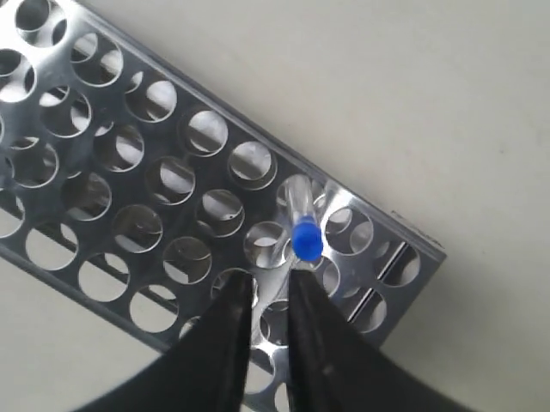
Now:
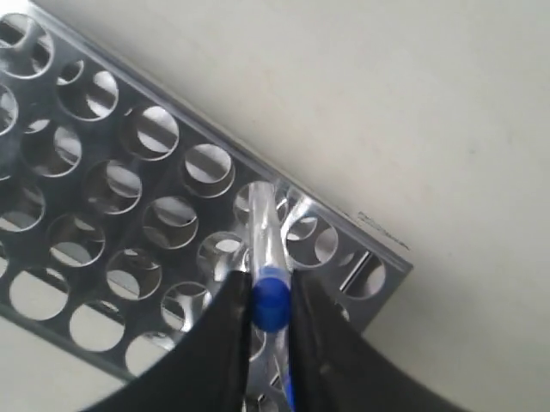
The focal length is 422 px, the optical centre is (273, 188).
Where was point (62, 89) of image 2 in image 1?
[127, 96]
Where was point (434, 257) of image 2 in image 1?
[468, 257]
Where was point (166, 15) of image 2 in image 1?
[211, 32]
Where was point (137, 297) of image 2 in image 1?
[189, 281]
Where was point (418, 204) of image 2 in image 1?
[451, 205]
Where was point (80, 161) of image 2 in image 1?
[142, 158]
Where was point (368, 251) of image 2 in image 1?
[402, 242]
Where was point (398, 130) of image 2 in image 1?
[429, 133]
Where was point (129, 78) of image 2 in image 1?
[186, 85]
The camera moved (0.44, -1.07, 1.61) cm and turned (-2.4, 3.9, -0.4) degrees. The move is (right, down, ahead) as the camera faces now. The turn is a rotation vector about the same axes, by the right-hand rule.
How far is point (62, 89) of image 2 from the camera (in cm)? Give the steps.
Match in image 1: (127, 96)
Lens distortion: small
Corrected for the turn = (127, 96) rotated by (2.4, -3.9, 0.4) degrees = (93, 73)
Parallax in x = 93 - 62 = 31 px
Pixels from centre = 93 - 273 = -180 px
Depth = (focal length · move right - pixels from centre · move ahead) / parallax = (422 · 0.44 - (-180) · 1.61) / 31 = (185.68 - (-289.8)) / 31 = 475.48 / 31 = 15.3 cm
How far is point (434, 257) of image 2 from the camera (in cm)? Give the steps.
Match in image 1: (468, 257)
Lens distortion: small
Corrected for the turn = (468, 257) rotated by (2.4, -3.9, 0.4) degrees = (433, 238)
Parallax in y = 238 - 257 = -19 px
Pixels from centre = 238 - 188 = 50 px
Depth = (focal length · move down - pixels from centre · move ahead) / parallax = (422 · (-1.07) - 50 · 1.61) / (-19) = (-451.54 - 80.5) / (-19) = -532.04 / (-19) = 28.0 cm
